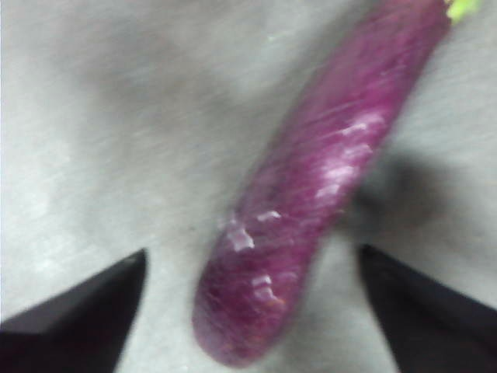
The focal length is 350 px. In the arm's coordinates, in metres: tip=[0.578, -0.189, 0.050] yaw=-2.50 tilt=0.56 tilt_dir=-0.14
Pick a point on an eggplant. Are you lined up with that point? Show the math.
Eggplant: pixel (311, 210)
Going straight down, the gripper lands at: (254, 258)
Offset right in the picture ≈ 0.025 m
Offset up in the picture ≈ 0.019 m
Picture right, in the arm's axes = (cos(yaw), sin(yaw)) = (cos(-2.50), sin(-2.50)) = (-0.801, -0.598)
Picture up, in the arm's axes = (-sin(yaw), cos(yaw)) = (0.598, -0.801)
Move = offset right · picture right + offset up · picture up = 0.025 · (-0.801, -0.598) + 0.019 · (0.598, -0.801) = (-0.009, -0.030) m
Target = tip + move = (0.578, -0.189) + (-0.009, -0.030) = (0.569, -0.219) m
Length of the move = √((-0.009)² + (-0.030)²) = 0.031 m
Lined up (within 0.02 m)? 0.031 ≥ 0.02, so no
